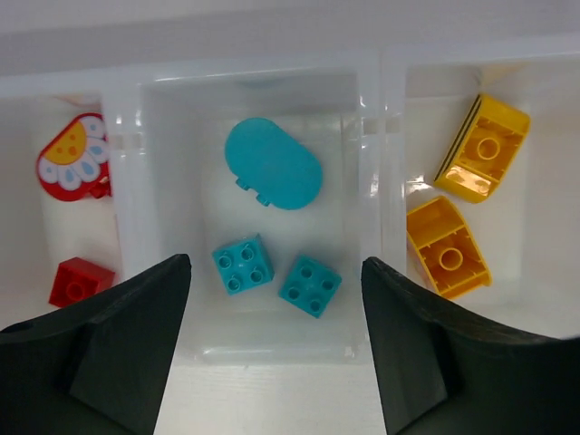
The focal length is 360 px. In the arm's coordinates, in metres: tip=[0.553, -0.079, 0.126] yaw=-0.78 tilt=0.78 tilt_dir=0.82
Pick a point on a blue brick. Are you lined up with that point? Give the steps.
Blue brick: at (311, 285)
Spot straight below the gripper: (283, 233)
Error right in the image ≈ 0.020 m
Error up in the image ≈ -0.033 m
Image right, in the arm's axes = (cos(yaw), sin(yaw)) = (cos(-0.78), sin(-0.78)) = (0.711, -0.703)
Image up, in the arm's axes = (-sin(yaw), cos(yaw)) = (0.703, 0.711)
Move = error right × image right + error up × image up = 0.020 × (0.711, -0.703) + (-0.033) × (0.703, 0.711) = (-0.009, -0.038) m
New position = tip + move = (0.553, -0.079) + (-0.009, -0.038) = (0.544, -0.117) m
Length of the move = √((-0.009)² + (-0.038)²) = 0.039 m
Lined up (within 0.02 m)? 0.039 ≥ 0.02, so no
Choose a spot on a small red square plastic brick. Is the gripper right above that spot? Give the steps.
Small red square plastic brick: at (79, 280)
Spot straight below the gripper: (283, 233)
Error right in the image ≈ -0.140 m
Error up in the image ≈ -0.032 m
Image right, in the arm's axes = (cos(yaw), sin(yaw)) = (cos(-0.78), sin(-0.78)) = (0.711, -0.703)
Image up, in the arm's axes = (-sin(yaw), cos(yaw)) = (0.703, 0.711)
Move = error right × image right + error up × image up = -0.140 × (0.711, -0.703) + (-0.032) × (0.703, 0.711) = (-0.122, 0.076) m
New position = tip + move = (0.553, -0.079) + (-0.122, 0.076) = (0.431, -0.003) m
Length of the move = √((-0.122)² + 0.076²) = 0.144 m
Lined up (within 0.02 m)? 0.144 ≥ 0.02, so no
